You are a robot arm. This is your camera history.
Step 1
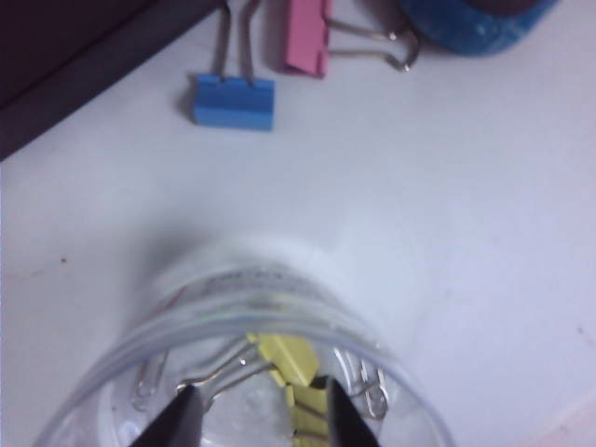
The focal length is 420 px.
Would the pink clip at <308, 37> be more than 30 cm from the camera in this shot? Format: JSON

{"result": false}

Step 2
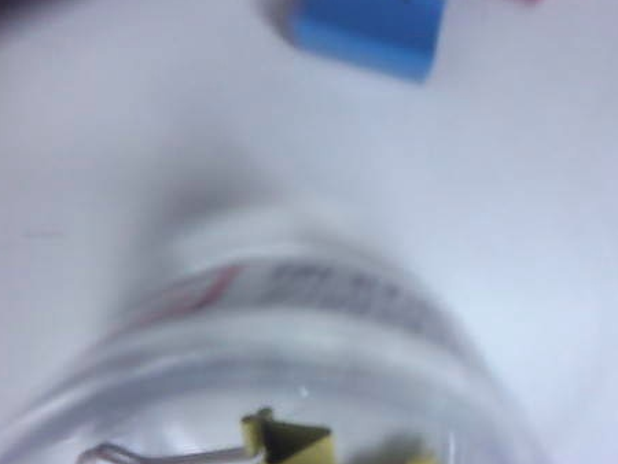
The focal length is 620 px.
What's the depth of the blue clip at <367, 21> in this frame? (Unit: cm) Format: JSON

{"result_cm": 11.5}

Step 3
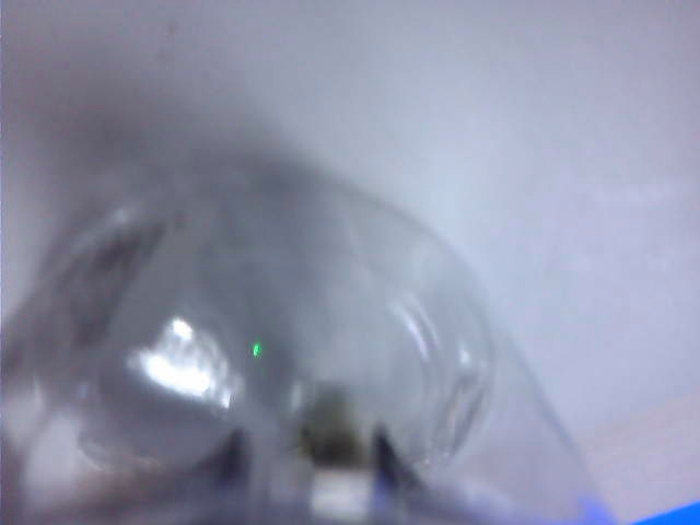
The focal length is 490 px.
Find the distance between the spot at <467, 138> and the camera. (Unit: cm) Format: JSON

{"result_cm": 8.6}

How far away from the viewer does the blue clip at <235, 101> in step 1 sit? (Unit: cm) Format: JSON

{"result_cm": 13.8}

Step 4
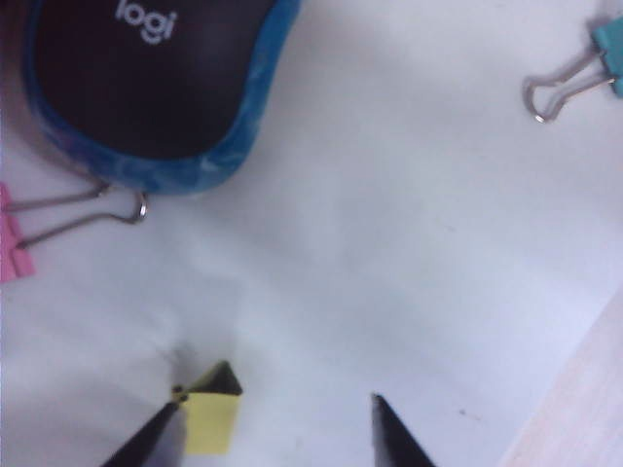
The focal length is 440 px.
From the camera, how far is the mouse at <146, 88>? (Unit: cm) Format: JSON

{"result_cm": 9.2}

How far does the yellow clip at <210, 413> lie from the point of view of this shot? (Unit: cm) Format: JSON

{"result_cm": 10.9}

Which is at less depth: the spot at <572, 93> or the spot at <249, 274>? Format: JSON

{"result": "spot at <249, 274>"}

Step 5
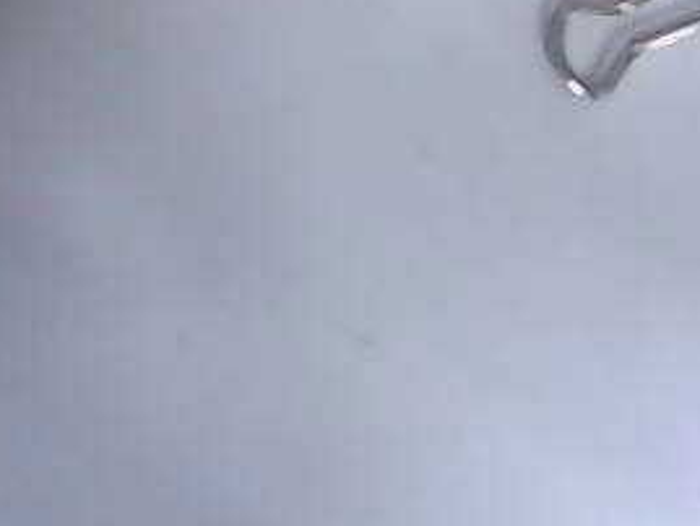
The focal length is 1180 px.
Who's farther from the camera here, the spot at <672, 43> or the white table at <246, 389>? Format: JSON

{"result": "spot at <672, 43>"}

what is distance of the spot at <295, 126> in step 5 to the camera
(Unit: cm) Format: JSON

{"result_cm": 15.4}

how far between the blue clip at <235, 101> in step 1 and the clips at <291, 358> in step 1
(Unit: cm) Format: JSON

{"result_cm": 8.8}

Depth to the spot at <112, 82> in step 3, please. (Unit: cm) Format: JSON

{"result_cm": 7.6}

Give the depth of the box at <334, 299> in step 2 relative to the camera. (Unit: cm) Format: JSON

{"result_cm": 12.9}

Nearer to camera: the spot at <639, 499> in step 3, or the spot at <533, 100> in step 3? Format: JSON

{"result": "spot at <533, 100> in step 3"}

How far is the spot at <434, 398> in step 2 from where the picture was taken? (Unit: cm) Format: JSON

{"result_cm": 13.2}

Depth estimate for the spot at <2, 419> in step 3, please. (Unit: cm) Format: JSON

{"result_cm": 11.1}

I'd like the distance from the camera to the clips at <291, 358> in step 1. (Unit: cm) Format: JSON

{"result_cm": 14.6}

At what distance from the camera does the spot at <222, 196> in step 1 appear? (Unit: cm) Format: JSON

{"result_cm": 14.6}

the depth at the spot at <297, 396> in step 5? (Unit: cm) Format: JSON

{"result_cm": 15.4}

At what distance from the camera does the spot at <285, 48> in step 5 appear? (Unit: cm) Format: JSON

{"result_cm": 15.3}

